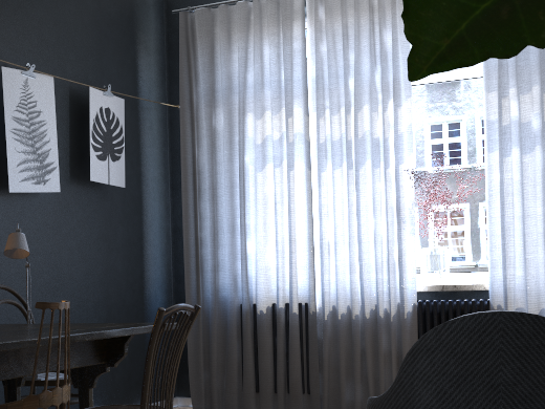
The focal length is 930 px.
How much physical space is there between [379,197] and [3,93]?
238cm

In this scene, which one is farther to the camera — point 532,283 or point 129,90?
point 129,90

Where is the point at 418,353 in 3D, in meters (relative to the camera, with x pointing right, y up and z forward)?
(0.36, -0.37, 2.28)

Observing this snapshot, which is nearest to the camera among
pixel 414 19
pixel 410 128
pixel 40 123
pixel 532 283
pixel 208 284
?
pixel 414 19

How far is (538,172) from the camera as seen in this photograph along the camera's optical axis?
5577 millimetres

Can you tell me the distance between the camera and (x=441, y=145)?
619 centimetres

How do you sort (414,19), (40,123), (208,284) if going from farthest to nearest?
(208,284) → (40,123) → (414,19)

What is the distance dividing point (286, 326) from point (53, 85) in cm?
216

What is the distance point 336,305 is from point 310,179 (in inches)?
32.6

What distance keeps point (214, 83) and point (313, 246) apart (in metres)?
1.35

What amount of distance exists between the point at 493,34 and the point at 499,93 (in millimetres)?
5277

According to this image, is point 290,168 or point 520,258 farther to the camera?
point 290,168

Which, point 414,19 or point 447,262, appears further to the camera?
point 447,262

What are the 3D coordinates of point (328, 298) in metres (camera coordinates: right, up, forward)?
(0.36, -0.60, 5.96)

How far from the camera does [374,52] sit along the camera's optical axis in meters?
5.96

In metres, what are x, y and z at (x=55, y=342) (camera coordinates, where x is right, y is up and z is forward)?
(-0.76, -0.48, 3.17)

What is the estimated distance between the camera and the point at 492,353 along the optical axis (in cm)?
220

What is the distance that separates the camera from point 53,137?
5230 millimetres

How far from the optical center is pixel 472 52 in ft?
1.77

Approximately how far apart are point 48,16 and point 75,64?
0.35 meters

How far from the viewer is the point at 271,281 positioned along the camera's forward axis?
244 inches

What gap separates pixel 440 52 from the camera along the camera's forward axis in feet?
1.74

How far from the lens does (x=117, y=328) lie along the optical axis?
3.60 metres
